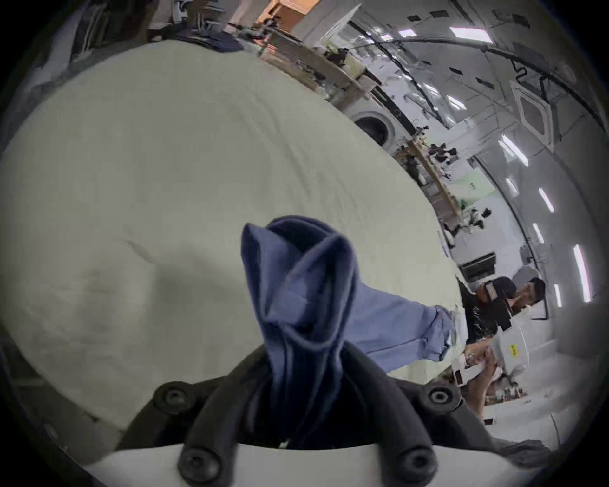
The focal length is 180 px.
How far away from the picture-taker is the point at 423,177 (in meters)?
3.741

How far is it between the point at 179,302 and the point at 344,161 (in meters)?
0.476

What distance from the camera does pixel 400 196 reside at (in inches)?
26.31

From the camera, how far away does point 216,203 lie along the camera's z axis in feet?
0.608

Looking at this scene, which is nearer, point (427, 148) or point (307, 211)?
point (307, 211)

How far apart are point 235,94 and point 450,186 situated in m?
5.975

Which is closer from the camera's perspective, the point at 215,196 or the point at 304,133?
the point at 215,196

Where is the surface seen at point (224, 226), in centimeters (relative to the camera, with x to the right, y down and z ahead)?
(-8.7, -1.9, 18.2)

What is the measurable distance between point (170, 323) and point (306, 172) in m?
0.303

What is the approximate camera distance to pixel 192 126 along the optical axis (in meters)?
0.197

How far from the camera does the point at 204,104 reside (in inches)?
8.96

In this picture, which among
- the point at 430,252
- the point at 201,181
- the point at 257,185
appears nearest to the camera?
the point at 201,181

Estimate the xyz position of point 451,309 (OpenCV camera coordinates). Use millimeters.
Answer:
(695, 311, 633)

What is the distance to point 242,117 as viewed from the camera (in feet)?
0.891

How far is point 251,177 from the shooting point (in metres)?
0.230

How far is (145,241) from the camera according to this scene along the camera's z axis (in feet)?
0.407

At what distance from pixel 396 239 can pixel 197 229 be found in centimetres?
46.0

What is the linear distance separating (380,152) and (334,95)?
976 millimetres

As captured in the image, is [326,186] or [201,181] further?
[326,186]

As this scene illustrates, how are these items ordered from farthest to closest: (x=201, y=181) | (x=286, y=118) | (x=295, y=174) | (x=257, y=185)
1. (x=286, y=118)
2. (x=295, y=174)
3. (x=257, y=185)
4. (x=201, y=181)

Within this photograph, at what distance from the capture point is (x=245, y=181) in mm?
222

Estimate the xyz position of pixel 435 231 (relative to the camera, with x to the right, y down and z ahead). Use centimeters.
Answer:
(79.3, -7.5, 91.3)

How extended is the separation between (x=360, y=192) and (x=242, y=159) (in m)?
0.293
